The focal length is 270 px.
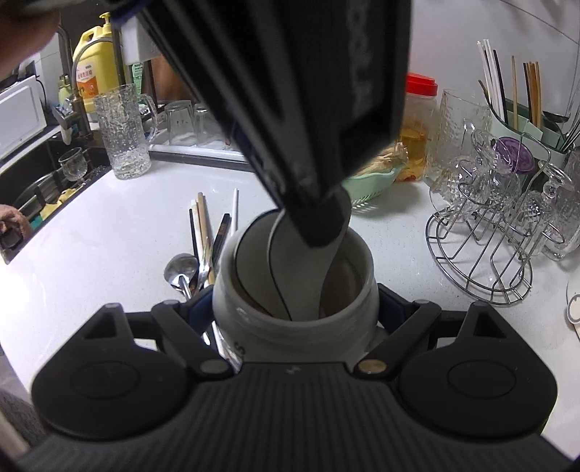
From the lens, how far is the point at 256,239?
101 millimetres

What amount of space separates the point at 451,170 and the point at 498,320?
26.0 cm

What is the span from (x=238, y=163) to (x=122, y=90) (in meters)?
0.228

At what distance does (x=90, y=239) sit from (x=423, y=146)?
19.59 inches

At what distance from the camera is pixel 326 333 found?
0.269 ft

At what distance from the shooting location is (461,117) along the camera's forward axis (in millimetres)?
299

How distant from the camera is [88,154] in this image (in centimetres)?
54.5

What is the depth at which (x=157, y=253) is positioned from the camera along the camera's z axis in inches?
10.83

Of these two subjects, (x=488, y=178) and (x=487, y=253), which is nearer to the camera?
(x=488, y=178)

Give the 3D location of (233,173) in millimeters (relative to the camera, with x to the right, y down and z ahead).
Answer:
(-93, -78, 403)

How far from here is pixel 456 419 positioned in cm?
3.5

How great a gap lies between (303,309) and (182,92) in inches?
19.70

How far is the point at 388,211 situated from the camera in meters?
0.339

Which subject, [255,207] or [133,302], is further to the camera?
[255,207]

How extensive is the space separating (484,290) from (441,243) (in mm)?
81

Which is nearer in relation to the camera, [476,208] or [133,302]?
[133,302]

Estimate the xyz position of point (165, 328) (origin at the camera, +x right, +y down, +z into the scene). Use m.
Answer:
(-0.038, 0.031, 0.068)

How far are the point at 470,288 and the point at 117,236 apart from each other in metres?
0.427

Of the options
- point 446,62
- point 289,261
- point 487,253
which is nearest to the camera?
point 289,261

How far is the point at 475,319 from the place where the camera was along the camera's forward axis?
0.067 metres

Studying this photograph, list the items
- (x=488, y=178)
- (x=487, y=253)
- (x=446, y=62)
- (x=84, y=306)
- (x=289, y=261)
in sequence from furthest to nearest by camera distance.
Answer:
(x=446, y=62), (x=487, y=253), (x=488, y=178), (x=84, y=306), (x=289, y=261)

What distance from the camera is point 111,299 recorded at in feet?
0.731

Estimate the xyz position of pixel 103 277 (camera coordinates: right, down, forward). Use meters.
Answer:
(-0.215, 0.060, 0.243)
